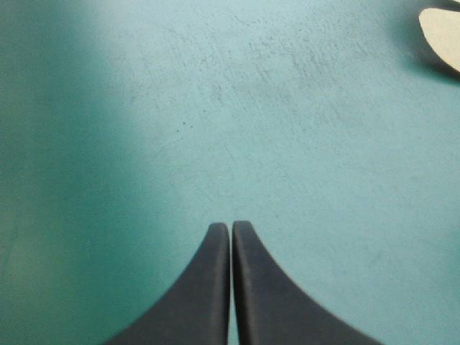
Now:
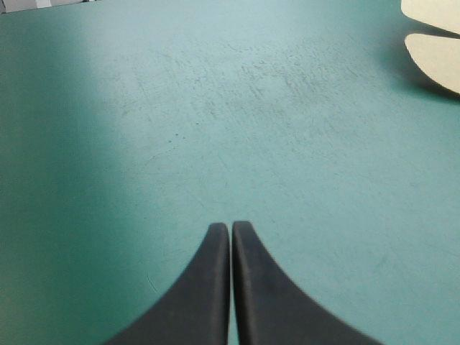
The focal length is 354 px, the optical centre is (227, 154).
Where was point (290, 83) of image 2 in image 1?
[298, 63]
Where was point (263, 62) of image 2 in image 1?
[271, 38]
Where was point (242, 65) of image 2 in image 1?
[249, 41]
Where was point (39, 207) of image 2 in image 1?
[57, 200]
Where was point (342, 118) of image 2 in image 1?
[349, 105]
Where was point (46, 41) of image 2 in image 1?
[47, 13]
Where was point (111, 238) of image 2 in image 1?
[126, 232]
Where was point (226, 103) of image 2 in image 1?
[233, 87]
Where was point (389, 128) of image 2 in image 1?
[395, 115]
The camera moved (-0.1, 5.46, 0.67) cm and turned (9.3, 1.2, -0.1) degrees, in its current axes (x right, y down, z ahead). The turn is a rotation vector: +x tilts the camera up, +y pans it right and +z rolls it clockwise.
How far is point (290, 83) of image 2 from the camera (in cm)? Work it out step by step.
Same point in image 1: (298, 63)
Lens distortion: small
Without the rotation = (298, 63) rotated by (-9.3, -1.2, 0.1) degrees = (289, 123)
Parallax in y = 123 - 83 = 40 px
Pixels from centre = 123 - 154 = -31 px
Depth = (focal length · move down - pixels from centre · move ahead) / parallax = (354 · 5.46 - (-31) · 0.67) / 40 = (1932.84 - (-20.77)) / 40 = 1953.61 / 40 = 48.8 cm
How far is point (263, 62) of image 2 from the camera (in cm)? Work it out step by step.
Same point in image 1: (271, 38)
Lens distortion: small
Without the rotation = (271, 38) rotated by (-9.3, -1.2, 0.1) degrees = (262, 99)
Parallax in y = 99 - 62 = 37 px
Pixels from centre = 99 - 154 = -55 px
Depth = (focal length · move down - pixels from centre · move ahead) / parallax = (354 · 5.46 - (-55) · 0.67) / 37 = (1932.84 - (-36.85)) / 37 = 1969.69 / 37 = 53.2 cm
